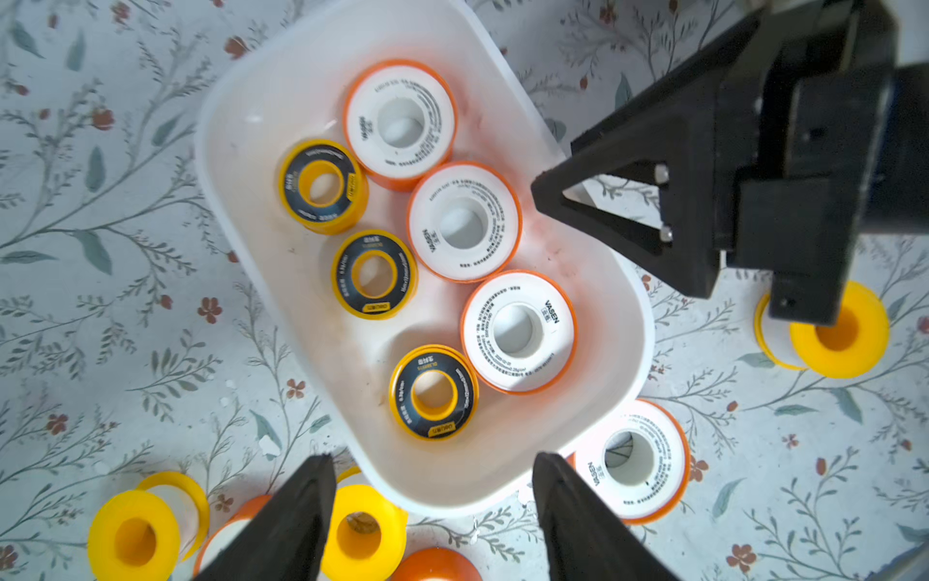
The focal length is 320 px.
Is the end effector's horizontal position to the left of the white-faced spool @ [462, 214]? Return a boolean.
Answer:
true
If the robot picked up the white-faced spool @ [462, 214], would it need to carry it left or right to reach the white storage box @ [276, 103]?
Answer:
left
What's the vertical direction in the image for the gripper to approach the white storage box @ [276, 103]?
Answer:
up
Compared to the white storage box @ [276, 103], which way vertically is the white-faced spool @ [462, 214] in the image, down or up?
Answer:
down
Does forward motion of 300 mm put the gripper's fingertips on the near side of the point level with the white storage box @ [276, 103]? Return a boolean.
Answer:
false
